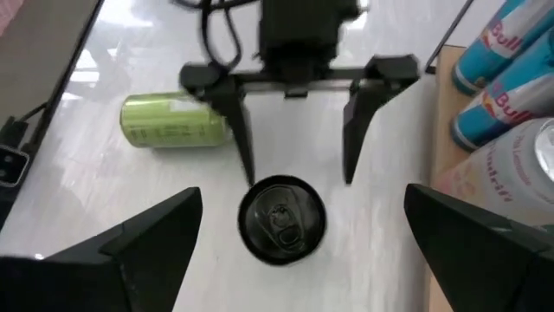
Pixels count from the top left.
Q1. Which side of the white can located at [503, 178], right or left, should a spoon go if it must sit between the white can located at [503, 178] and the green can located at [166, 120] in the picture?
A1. left

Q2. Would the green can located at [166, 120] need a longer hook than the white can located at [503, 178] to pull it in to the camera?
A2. yes

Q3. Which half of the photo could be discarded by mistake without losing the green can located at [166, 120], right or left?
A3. right

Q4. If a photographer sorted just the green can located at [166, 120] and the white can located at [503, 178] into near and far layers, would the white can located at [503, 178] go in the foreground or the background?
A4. the foreground

